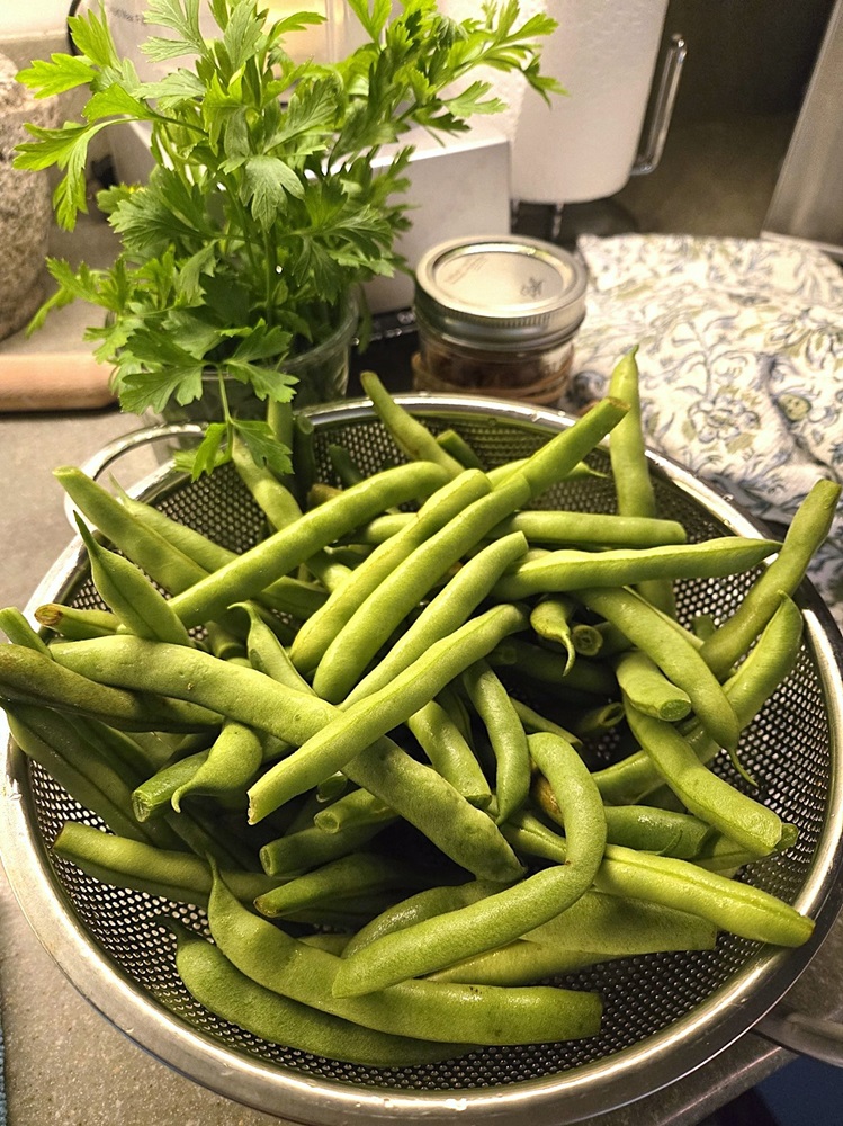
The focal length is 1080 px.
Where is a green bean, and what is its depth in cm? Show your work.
Pixel: (297, 727)
Opposite edges: (5, 646), (518, 867)
Size in the image = √((518 − 5)² + (867 − 646)²) = 559 px
Physical size ≈ 15.6 cm
Distance = focal length × physical size / size in the image = 1080 × 15.6 / 559 = 30.1 cm
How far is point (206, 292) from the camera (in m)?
0.350
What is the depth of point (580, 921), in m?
0.292
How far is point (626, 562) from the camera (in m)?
0.330
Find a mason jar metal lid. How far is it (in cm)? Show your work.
Pixel: (501, 292)
Opposite edges: (415, 287), (584, 296)
Size in the image = √((584 − 415)² + (296 − 287)²) = 169 px
Physical size ≈ 6.8 cm
Distance = focal length × physical size / size in the image = 1080 × 6.8 / 169 = 43.5 cm
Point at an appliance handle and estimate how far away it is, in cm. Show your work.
Pixel: (662, 108)
Opposite edges: (644, 175), (681, 36)
Size in the image = √((681 − 644)² + (175 − 36)²) = 144 px
Physical size ≈ 7.6 cm
Distance = focal length × physical size / size in the image = 1080 × 7.6 / 144 = 57.0 cm
